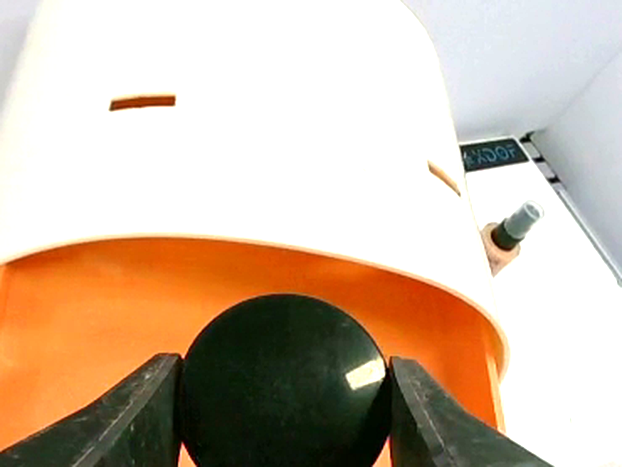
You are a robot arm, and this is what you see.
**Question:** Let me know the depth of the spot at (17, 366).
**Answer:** 8.3 inches.

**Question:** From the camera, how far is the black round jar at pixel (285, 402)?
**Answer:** 5.1 inches.

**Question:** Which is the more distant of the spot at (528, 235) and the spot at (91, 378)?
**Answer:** The spot at (528, 235).

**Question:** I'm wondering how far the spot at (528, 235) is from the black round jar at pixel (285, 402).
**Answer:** 22.1 inches.

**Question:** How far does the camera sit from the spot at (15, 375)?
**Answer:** 8.3 inches.

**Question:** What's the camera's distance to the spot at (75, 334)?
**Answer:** 8.9 inches.

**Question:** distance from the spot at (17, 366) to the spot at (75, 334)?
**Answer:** 0.9 inches.

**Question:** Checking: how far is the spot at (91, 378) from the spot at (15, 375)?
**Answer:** 0.9 inches.

